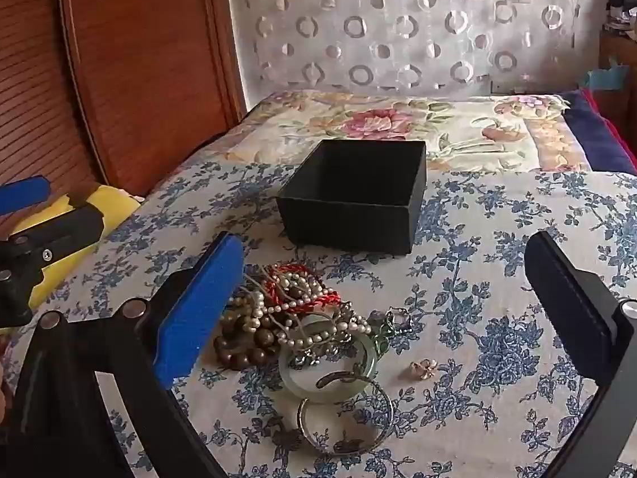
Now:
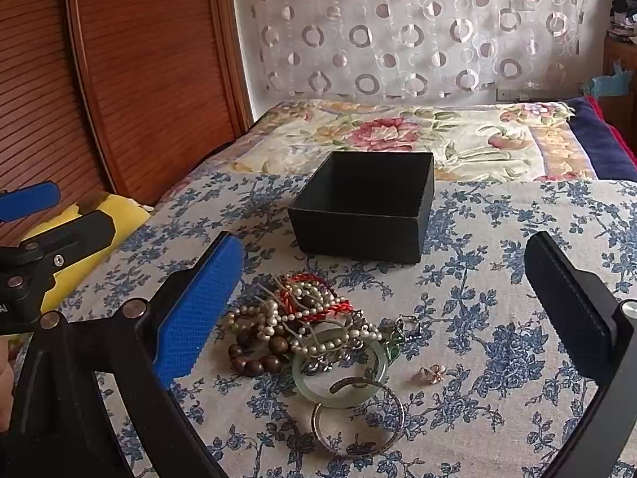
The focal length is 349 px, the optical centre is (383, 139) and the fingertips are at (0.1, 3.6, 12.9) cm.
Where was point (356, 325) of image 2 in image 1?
[344, 318]
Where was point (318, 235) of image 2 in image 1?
[307, 224]
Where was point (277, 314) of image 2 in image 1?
[263, 305]
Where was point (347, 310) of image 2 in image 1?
[335, 302]
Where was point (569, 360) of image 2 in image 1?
[565, 356]
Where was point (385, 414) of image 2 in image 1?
[374, 410]
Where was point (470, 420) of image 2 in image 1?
[462, 417]
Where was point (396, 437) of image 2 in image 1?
[385, 435]
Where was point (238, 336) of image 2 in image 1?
[223, 328]
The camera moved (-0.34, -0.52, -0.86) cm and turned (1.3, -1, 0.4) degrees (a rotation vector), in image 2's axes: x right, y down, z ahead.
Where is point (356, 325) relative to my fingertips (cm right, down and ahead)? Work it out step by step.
In image 1: (344, 318)
Lens distortion: too large to triangulate
Depth by eye ≈ 23.4 cm
Right of the camera ≈ -2.0 cm
Down from the camera ≈ 14.0 cm
From the fingertips = (right, down, depth) - fingertips = (-2.0, 14.0, 23.4) - (0.1, 3.6, 12.9) = (-2.1, 10.4, 10.5) cm
Is that point where the fingertips would close? no
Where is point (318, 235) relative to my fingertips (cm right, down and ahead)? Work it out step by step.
In image 1: (307, 224)
Lens distortion: small
Without the rotation = (307, 224) rotated by (-1.3, 1, -0.4) degrees = (314, 233)
Parallax in x = 314 - 318 = -4 px, too small to triangulate
Depth by eye ≈ 32.4 cm
Right of the camera ≈ -6.3 cm
Down from the camera ≈ 9.3 cm
From the fingertips = (right, down, depth) - fingertips = (-6.3, 9.3, 32.4) - (0.1, 3.6, 12.9) = (-6.4, 5.7, 19.5) cm
Is that point where the fingertips would close? no
